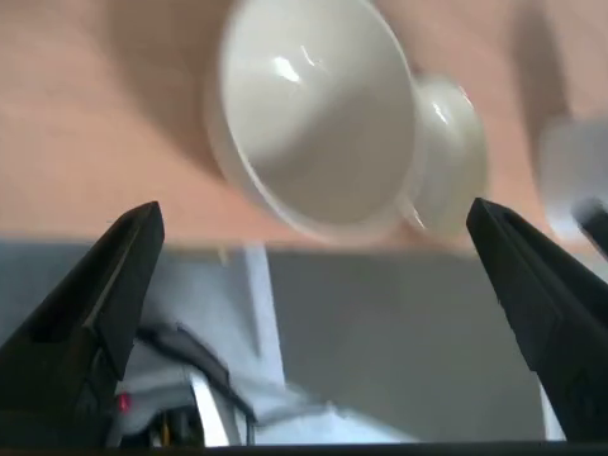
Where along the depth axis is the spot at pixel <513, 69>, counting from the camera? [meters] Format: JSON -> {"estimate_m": 0.490}
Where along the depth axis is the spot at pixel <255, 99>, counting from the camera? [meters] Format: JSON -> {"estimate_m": 0.249}
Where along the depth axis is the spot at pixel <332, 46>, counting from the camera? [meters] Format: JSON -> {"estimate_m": 0.258}
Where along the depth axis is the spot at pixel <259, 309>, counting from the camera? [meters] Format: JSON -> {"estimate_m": 1.157}
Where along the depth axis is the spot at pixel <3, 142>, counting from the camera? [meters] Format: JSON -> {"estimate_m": 0.168}
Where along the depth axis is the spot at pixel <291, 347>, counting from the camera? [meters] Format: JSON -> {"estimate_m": 1.080}
